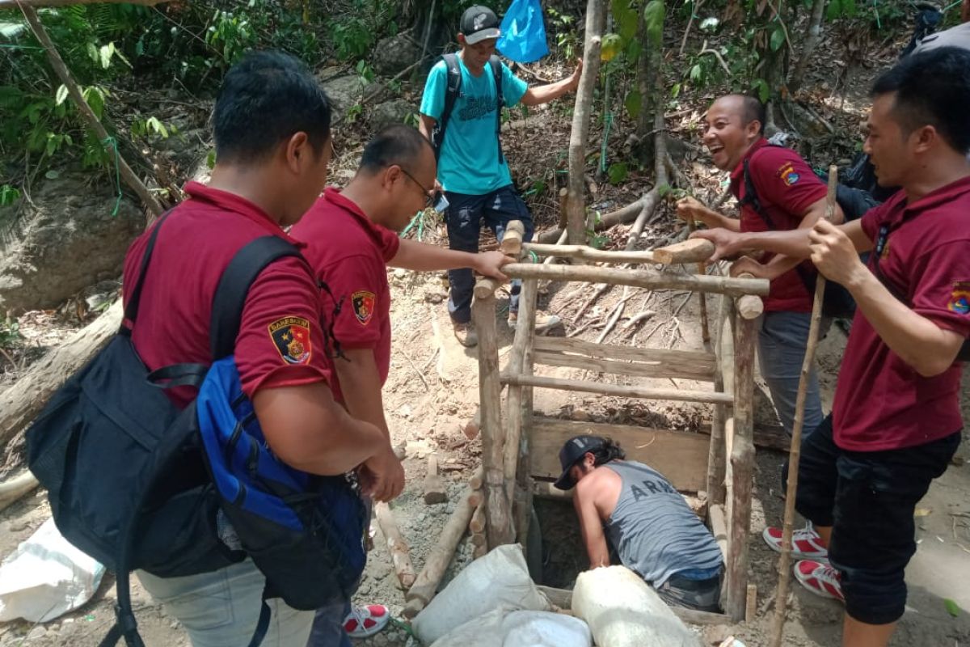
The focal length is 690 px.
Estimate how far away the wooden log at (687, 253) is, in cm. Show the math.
Edges: (652, 253), (714, 248)
True size ≈ 22.2 cm
Apparent size = √((714 − 652)² + (253 − 248)²) = 62 px
Depth = focal length × true size / apparent size = 690 × 22.2 / 62 = 247.1 cm
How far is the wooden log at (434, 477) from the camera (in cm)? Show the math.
Edges: (429, 455), (441, 503)
True size ≈ 25.8 cm
Apparent size = √((441 − 429)² + (503 − 455)²) = 49 px
Depth = focal length × true size / apparent size = 690 × 25.8 / 49 = 363.3 cm
